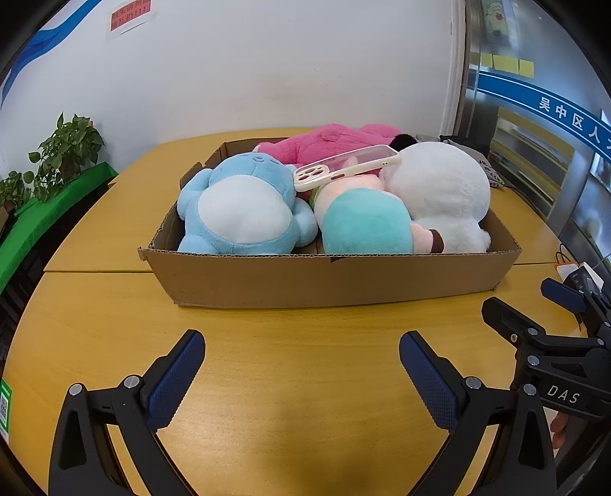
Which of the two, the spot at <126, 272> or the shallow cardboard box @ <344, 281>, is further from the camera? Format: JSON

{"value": "spot at <126, 272>"}

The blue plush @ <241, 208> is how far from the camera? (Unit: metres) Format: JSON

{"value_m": 0.217}

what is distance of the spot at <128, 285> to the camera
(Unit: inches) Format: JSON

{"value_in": 10.1}

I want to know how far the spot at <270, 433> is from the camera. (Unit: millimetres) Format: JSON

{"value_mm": 153}

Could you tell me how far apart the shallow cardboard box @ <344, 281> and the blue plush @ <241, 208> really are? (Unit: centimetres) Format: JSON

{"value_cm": 12.0}

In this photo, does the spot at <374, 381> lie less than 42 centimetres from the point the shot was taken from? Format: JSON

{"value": true}

